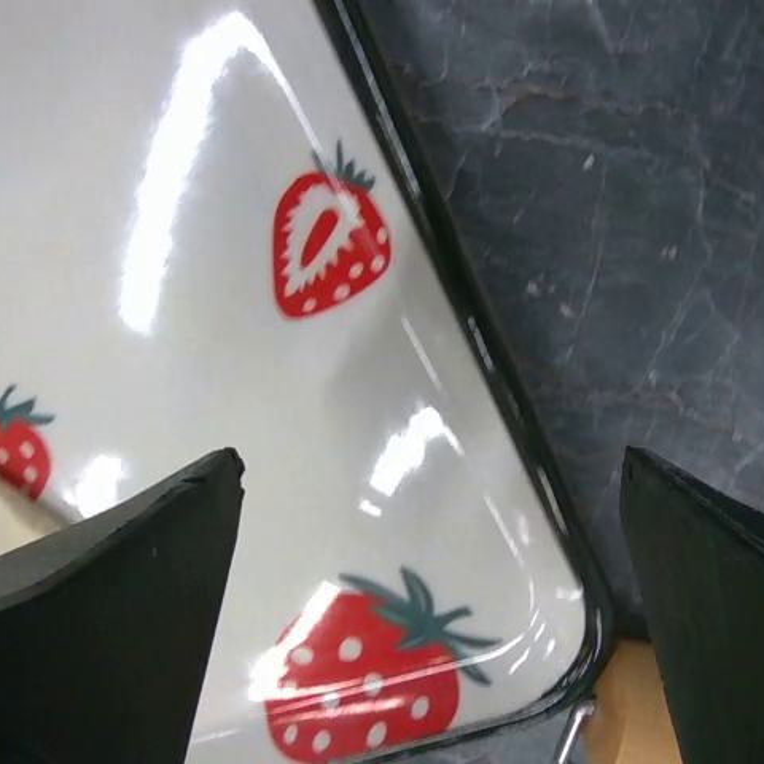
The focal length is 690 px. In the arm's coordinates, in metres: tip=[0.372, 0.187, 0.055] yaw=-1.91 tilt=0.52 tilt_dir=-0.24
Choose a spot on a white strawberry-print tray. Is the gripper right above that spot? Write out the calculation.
White strawberry-print tray: pixel (118, 271)
Spot straight below the gripper: (440, 393)
Gap right in the picture ≈ -0.085 m
Gap up in the picture ≈ 0.033 m
Picture right, in the arm's axes = (cos(yaw), sin(yaw)) = (cos(-1.91), sin(-1.91)) = (-0.333, -0.943)
Picture up, in the arm's axes = (-sin(yaw), cos(yaw)) = (0.943, -0.333)
Move = gap right × picture right + gap up × picture up = -0.085 × (-0.333, -0.943) + 0.033 × (0.943, -0.333) = (0.059, 0.069) m
New position = tip + move = (0.372, 0.187) + (0.059, 0.069) = (0.431, 0.256) m
Length of the move = √(0.059² + 0.069²) = 0.091 m
Lined up (within 0.02 m)? 0.091 ≥ 0.02, so no
